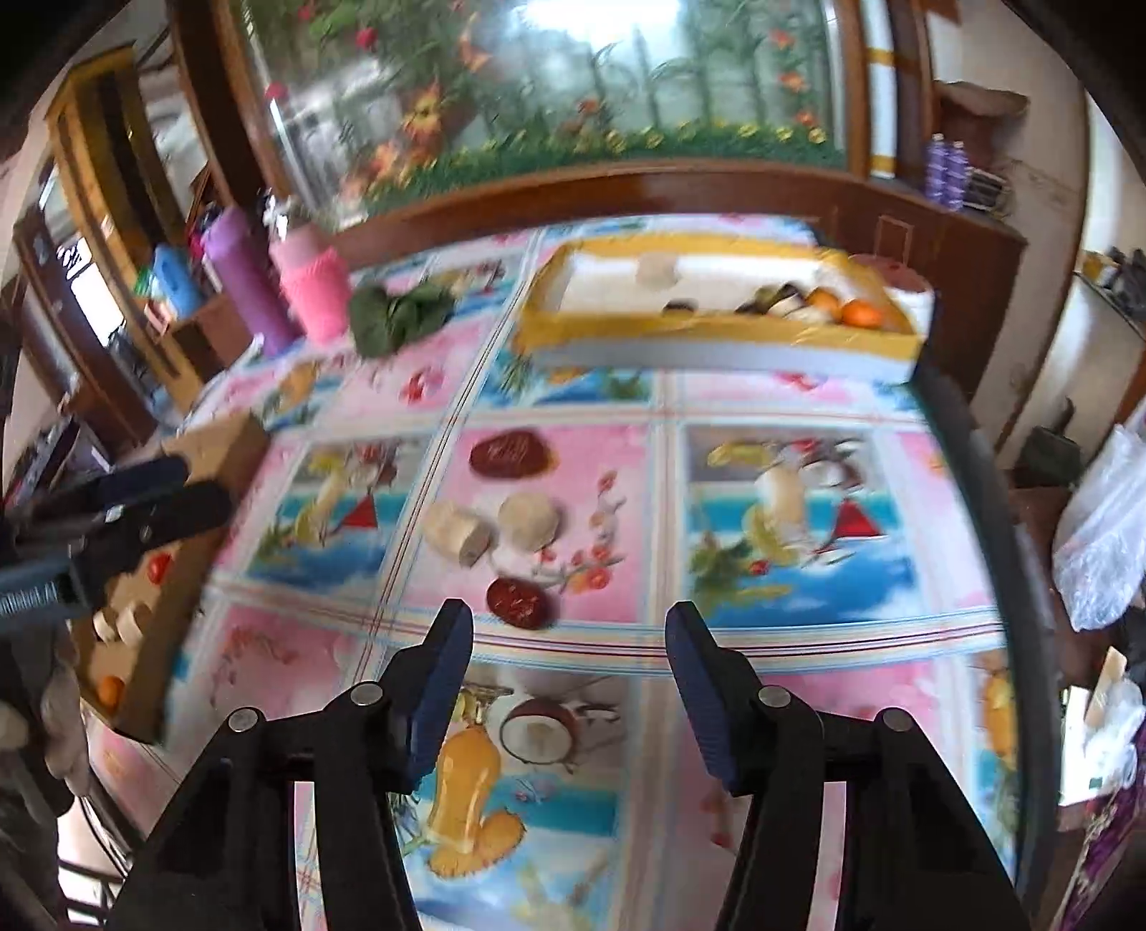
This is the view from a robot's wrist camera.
Tell me how long the dark red dried fruit is, end to end. Report lengths in cm. Number only.
Answer: 3.4
How wide should I open the fingers to get around the dark red dried fruit, in cm? Number only.
Answer: 2.2
